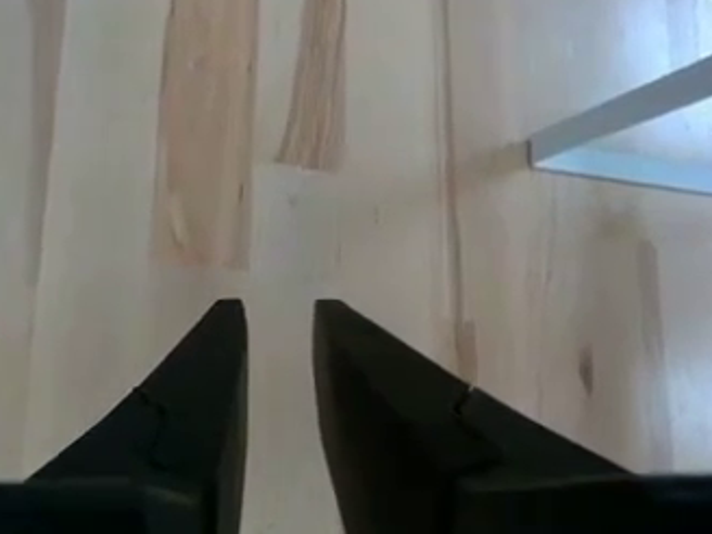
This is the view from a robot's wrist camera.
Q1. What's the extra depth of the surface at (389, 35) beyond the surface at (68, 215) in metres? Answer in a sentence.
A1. The gap is 0.075 meters.

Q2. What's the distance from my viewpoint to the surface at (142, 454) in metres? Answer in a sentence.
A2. The camera is 0.061 meters from the surface at (142, 454).

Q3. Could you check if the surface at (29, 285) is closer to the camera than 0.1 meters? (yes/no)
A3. No

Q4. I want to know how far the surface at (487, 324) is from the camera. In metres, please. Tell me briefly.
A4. 0.348 meters from the camera.

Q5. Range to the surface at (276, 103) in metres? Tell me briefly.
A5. Approximately 0.317 meters.

